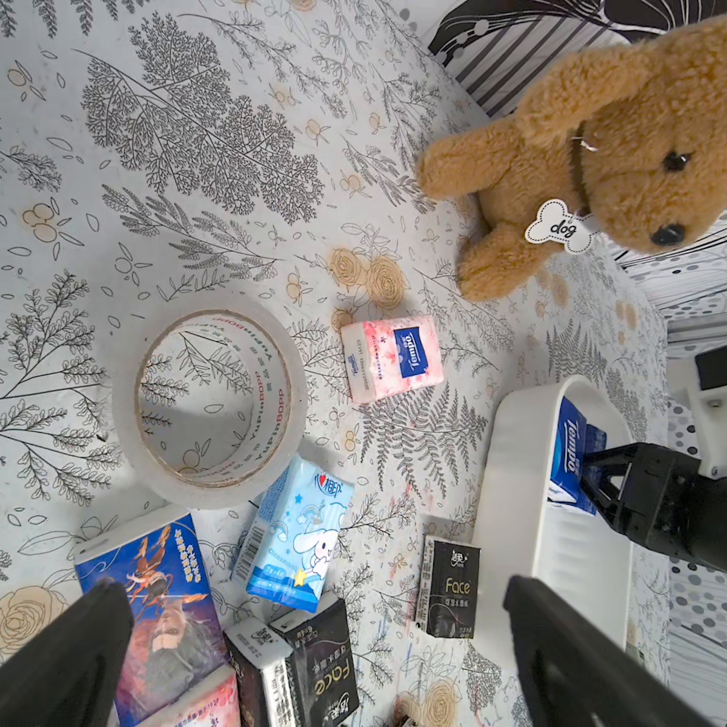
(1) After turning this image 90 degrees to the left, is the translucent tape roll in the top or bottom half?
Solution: bottom
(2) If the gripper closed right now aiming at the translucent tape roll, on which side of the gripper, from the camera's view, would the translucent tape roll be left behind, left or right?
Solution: left
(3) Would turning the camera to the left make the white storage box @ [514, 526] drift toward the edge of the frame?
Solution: yes
